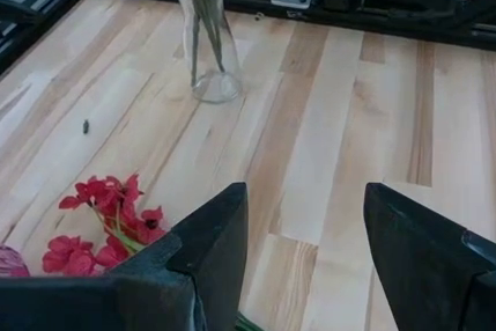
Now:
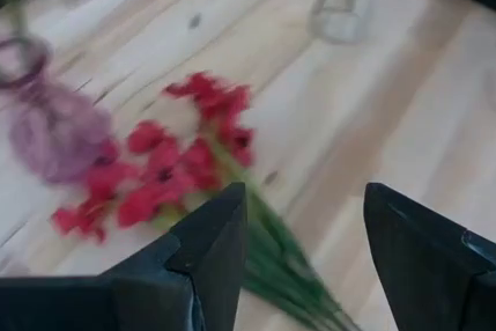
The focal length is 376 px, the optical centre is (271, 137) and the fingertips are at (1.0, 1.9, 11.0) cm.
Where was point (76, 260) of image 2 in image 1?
out of view
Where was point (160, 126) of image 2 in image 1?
[73, 237]
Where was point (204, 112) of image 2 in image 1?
[104, 212]
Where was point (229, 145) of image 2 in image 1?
[137, 232]
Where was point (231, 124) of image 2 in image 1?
[133, 212]
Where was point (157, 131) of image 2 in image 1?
[72, 242]
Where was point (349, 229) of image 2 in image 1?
[269, 269]
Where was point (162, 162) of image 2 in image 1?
[75, 272]
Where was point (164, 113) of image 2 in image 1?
[74, 224]
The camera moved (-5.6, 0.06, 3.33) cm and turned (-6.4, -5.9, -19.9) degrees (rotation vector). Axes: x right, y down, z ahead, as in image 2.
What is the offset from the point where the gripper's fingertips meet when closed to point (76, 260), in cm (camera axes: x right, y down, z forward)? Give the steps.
Same point in image 1: out of view, so can't triangulate
Estimated depth ≈ 24.6 cm
Right of the camera ≈ -12.9 cm
Down from the camera ≈ 8.2 cm
Offset = (right, down, depth) - fingertips = (-12.9, 8.2, 24.6) - (1.0, 1.9, 11.0) = (-13.9, 6.3, 13.6) cm
Between the fingers? no
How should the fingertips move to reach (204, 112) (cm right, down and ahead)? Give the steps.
Same point in image 1: (104, 212)
Lens distortion: small
With the camera's turn undone = (104, 212) rotated by (6.4, 5.9, 19.9) degrees = (141, 116)
Disparity in x = 141 - 204 = -63 px
Pixels from centre = 141 - 271 = -130 px
Depth = (focal length * move right - pixels from centre * move ahead) / disparity = (376 * (-5.6) - (-130) * 3.33) / (-63) = (-2105.6 - (-432.9)) / (-63) = -1672.7 / (-63) = 26.6 cm
Right of the camera = (x - centre x) * depth / focal length = (204 - 271) * 26.6 / 376 = -4.7 cm
Down from the camera = (y - centre y) * depth / focal length = (112 - 137) * 26.6 / 376 = -1.8 cm
Offset = (right, down, depth) - fingertips = (-4.7, -1.8, 26.6) - (1.0, 1.9, 11.0) = (-5.7, -3.7, 15.6) cm
Between the fingers? no
